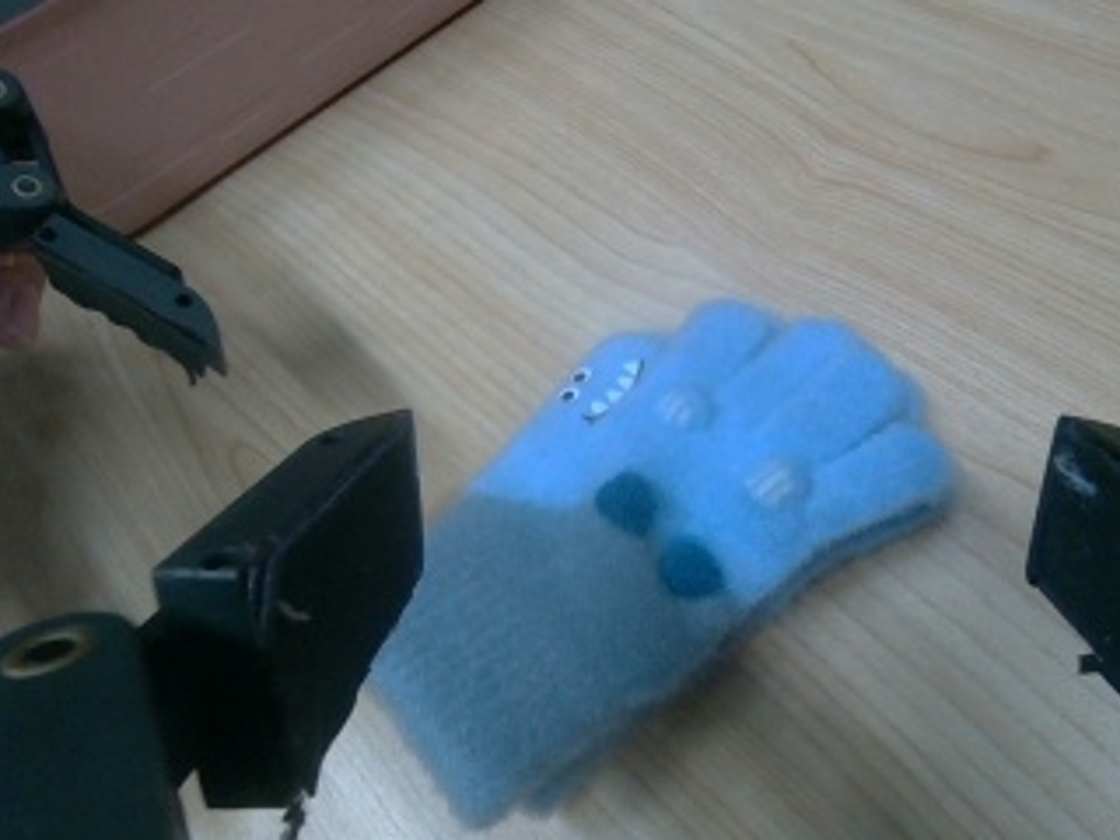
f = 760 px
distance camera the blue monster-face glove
about 17.3 cm
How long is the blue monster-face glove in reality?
about 13.2 cm
